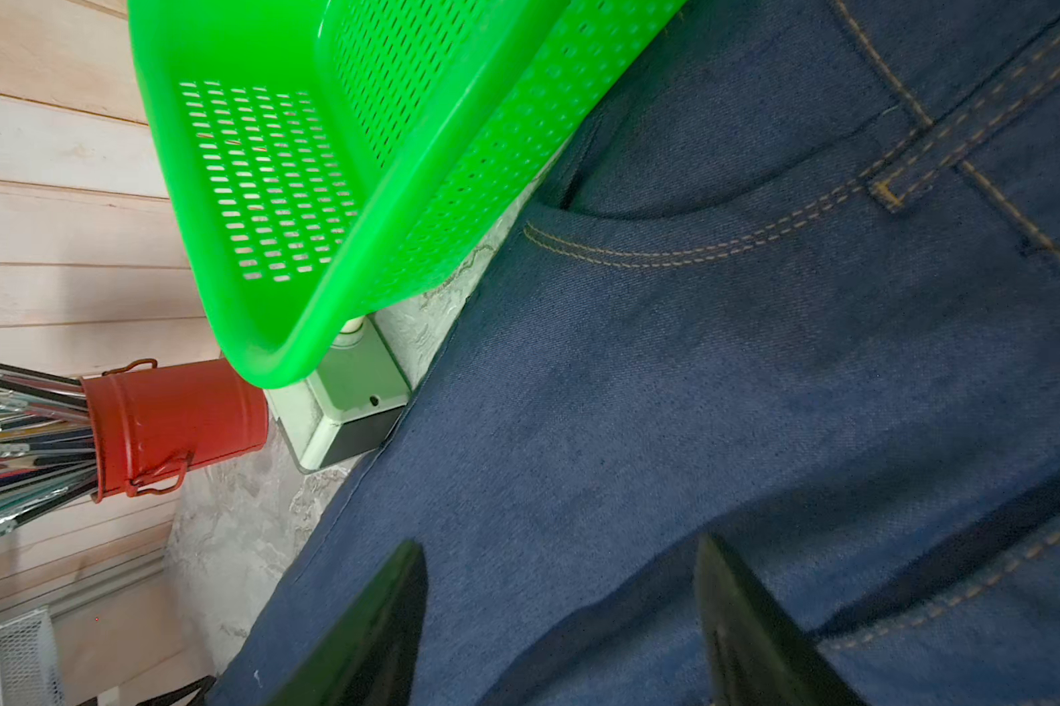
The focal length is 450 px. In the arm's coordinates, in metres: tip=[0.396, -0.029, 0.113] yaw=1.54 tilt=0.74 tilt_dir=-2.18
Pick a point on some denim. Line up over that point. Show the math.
Denim: at (845, 320)
Spot straight below the gripper: (717, 437)
Error right in the image ≈ 0.039 m
Error up in the image ≈ 0.043 m
Image right, in the arm's axes = (cos(yaw), sin(yaw)) = (cos(1.54), sin(1.54)) = (0.031, 1.000)
Image up, in the arm's axes = (-sin(yaw), cos(yaw)) = (-1.000, 0.031)
Move = error right × image right + error up × image up = 0.039 × (0.031, 1.000) + 0.043 × (-1.000, 0.031) = (-0.042, 0.040) m
New position = tip + move = (0.396, -0.029) + (-0.042, 0.040) = (0.354, 0.011) m
Length of the move = √((-0.042)² + 0.040²) = 0.058 m
Lined up already (within 0.02 m)? 0.058 ≥ 0.02, so no
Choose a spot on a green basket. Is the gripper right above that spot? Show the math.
Green basket: at (376, 61)
Spot straight below the gripper: (717, 437)
Error right in the image ≈ -0.208 m
Error up in the image ≈ 0.173 m
Image right, in the arm's axes = (cos(yaw), sin(yaw)) = (cos(1.54), sin(1.54)) = (0.031, 1.000)
Image up, in the arm's axes = (-sin(yaw), cos(yaw)) = (-1.000, 0.031)
Move = error right × image right + error up × image up = -0.208 × (0.031, 1.000) + 0.173 × (-1.000, 0.031) = (-0.179, -0.203) m
New position = tip + move = (0.396, -0.029) + (-0.179, -0.203) = (0.217, -0.232) m
Length of the move = √((-0.179)² + (-0.203)²) = 0.271 m
Lined up (within 0.02 m)? 0.271 ≥ 0.02, so no
